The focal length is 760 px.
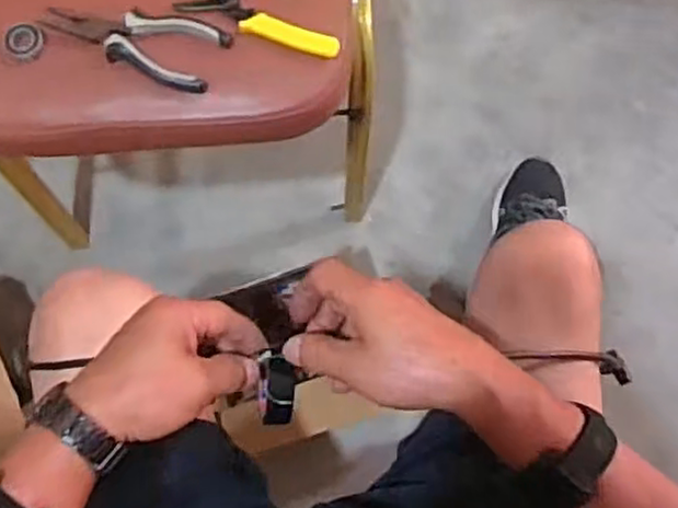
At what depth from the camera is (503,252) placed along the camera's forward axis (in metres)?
0.62

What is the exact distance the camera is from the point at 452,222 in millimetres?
1083

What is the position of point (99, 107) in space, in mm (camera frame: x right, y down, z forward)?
(-211, -128, 661)

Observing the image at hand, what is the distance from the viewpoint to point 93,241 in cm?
108.8

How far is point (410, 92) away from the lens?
1.14 metres

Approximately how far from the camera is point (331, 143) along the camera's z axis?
3.562 feet

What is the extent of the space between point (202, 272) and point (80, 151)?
0.40 metres

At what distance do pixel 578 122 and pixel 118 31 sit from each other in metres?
0.72

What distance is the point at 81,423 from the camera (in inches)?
16.55

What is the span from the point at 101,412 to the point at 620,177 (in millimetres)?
900

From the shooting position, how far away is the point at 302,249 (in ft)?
3.48

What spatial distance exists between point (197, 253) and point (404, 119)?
0.37 metres

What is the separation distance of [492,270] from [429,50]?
0.62 meters

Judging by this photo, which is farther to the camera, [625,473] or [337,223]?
[337,223]

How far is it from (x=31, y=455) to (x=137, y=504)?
0.535 feet

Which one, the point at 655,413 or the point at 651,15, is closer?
the point at 655,413

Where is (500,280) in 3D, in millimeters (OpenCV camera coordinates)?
(129, 22, 608)

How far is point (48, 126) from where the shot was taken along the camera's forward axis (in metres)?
0.67

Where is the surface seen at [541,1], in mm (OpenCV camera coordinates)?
(308, -384, 1151)

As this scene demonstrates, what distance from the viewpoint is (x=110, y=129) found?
67.2 centimetres

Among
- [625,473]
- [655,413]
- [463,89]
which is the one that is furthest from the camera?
[463,89]

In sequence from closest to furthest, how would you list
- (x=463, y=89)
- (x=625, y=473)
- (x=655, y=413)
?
(x=625, y=473) < (x=655, y=413) < (x=463, y=89)
